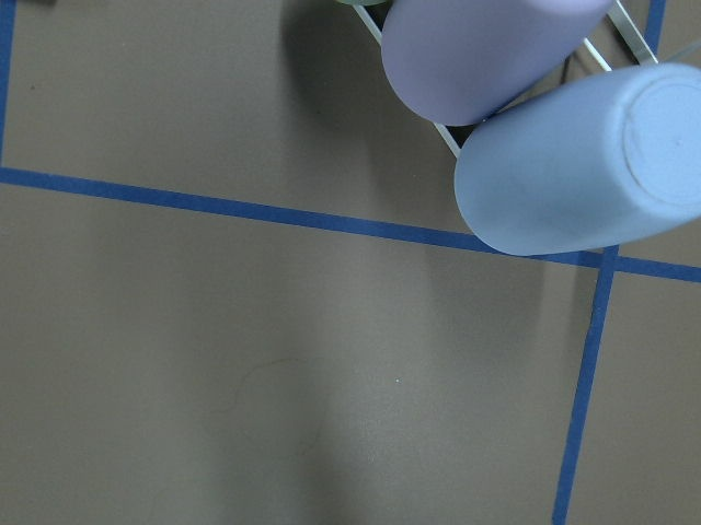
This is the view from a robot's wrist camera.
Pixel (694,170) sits 165 millimetres from the camera.
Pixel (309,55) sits 313 millimetres from the camera.
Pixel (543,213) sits 198 millimetres from the camera.
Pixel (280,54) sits 313 millimetres from the camera.
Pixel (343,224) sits 323 millimetres from the camera.
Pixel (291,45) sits 312 millimetres from the camera.
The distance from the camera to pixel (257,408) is 333 millimetres.
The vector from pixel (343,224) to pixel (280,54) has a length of 112 millimetres.
